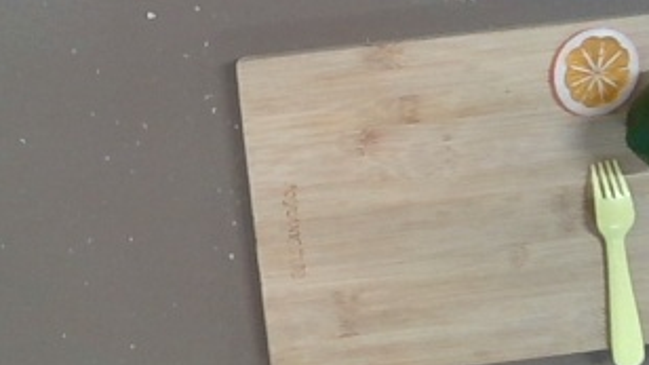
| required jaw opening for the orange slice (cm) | 6 |
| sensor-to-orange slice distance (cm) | 53 |
